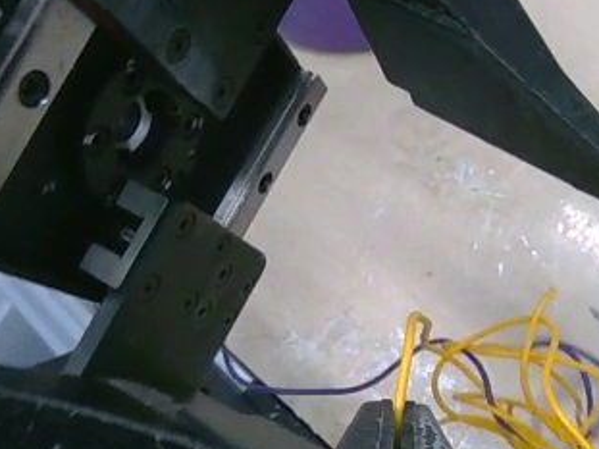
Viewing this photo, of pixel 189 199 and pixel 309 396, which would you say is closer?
pixel 189 199

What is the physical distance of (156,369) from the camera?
0.568 ft

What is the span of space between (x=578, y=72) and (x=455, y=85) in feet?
0.979

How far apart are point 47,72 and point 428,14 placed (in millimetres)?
69

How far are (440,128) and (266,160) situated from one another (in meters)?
0.295

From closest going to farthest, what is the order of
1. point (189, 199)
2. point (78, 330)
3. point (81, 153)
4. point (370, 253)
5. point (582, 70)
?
point (81, 153) → point (189, 199) → point (582, 70) → point (370, 253) → point (78, 330)

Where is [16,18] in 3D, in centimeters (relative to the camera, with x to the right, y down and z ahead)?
(-4.1, -3.0, 12.2)

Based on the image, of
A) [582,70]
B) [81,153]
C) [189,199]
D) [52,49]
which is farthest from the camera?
[582,70]

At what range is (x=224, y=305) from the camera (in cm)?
18.6

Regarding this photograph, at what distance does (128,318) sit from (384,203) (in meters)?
0.326

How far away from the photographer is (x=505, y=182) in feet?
1.422

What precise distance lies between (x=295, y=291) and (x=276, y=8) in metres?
0.343

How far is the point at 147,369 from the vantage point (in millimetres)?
171

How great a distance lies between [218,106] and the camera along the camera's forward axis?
152 millimetres

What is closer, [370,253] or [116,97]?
[116,97]

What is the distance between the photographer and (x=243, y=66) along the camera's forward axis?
153 millimetres

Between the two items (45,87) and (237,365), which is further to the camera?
(237,365)

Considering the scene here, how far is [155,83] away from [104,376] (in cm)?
6.0

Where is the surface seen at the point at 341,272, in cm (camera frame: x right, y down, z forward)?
(2.7, 3.0, 47.3)

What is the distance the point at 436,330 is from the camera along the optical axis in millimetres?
426

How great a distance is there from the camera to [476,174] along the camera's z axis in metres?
0.445

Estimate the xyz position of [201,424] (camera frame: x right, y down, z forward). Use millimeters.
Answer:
(-19, 39, 147)

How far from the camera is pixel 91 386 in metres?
0.141
